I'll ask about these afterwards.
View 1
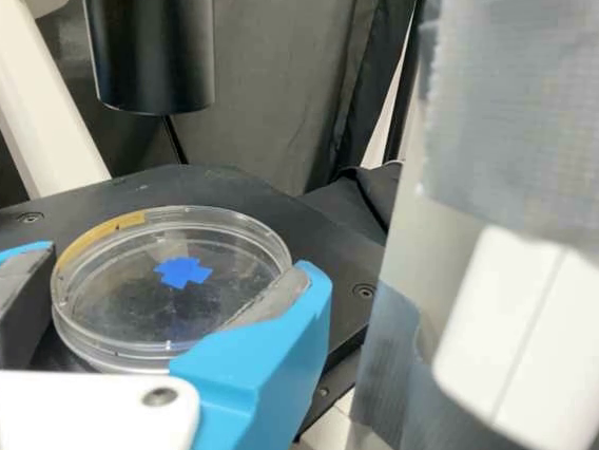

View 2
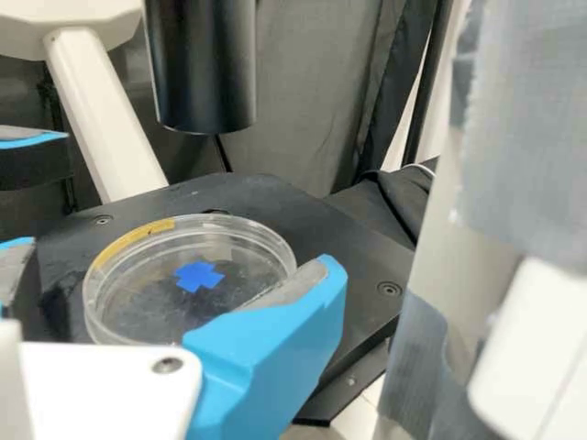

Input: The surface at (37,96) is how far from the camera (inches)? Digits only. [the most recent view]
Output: 28.3
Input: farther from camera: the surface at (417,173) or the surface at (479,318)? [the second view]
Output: surface at (417,173)
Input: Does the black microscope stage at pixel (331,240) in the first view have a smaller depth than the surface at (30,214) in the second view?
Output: Yes.
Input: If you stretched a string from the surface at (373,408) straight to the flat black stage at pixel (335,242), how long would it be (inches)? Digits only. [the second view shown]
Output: 4.1
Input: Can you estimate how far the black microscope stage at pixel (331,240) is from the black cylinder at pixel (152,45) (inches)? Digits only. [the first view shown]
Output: 5.3
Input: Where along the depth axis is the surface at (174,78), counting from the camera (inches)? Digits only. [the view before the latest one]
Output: 6.7
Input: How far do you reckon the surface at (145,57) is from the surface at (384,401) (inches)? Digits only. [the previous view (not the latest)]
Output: 5.4
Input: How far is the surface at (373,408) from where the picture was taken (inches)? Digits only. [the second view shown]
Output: 6.4
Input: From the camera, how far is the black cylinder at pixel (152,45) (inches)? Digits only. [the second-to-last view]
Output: 6.4
